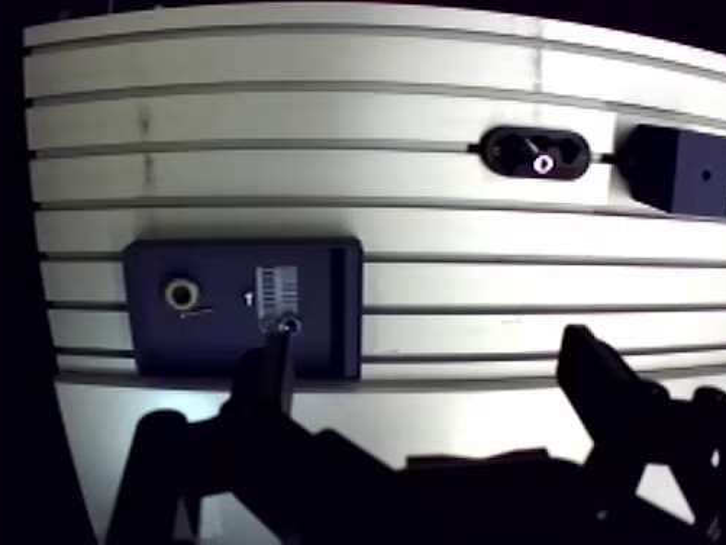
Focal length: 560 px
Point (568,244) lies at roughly 50.6 centimeters from the camera.
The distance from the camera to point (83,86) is 43.2 centimeters.
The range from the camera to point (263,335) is 50.5 centimeters.
